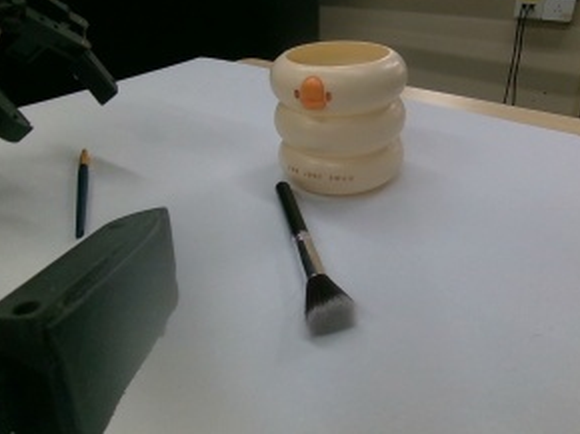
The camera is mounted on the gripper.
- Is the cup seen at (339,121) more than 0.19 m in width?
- Nope
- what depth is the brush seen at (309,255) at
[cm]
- 25.8 cm
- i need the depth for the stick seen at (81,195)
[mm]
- 342 mm
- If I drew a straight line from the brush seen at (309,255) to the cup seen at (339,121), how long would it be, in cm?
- 9.8 cm
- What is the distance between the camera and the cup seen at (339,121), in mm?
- 300 mm
